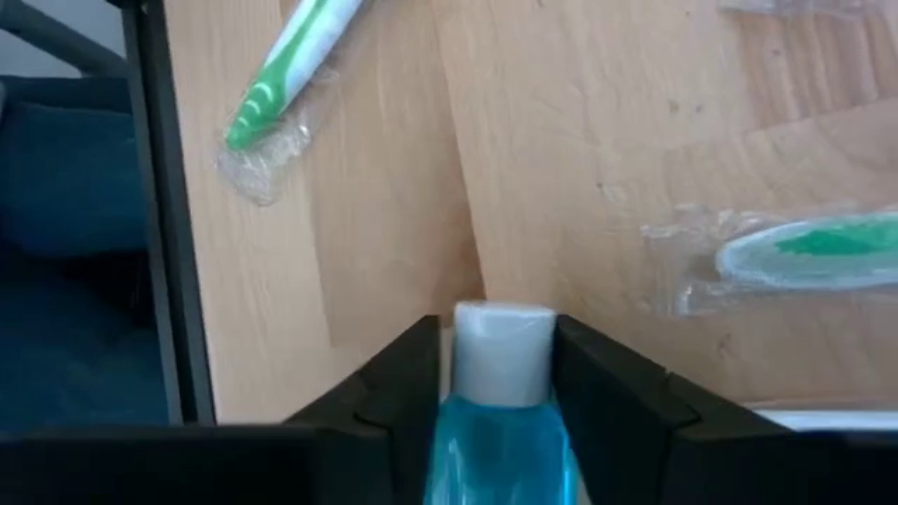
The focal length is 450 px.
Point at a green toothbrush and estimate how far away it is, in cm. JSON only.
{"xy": [285, 70], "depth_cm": 10.8}
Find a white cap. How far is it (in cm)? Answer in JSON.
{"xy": [503, 330], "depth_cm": 8.4}
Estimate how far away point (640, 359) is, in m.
0.079
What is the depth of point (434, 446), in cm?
9.0
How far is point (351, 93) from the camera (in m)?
0.108
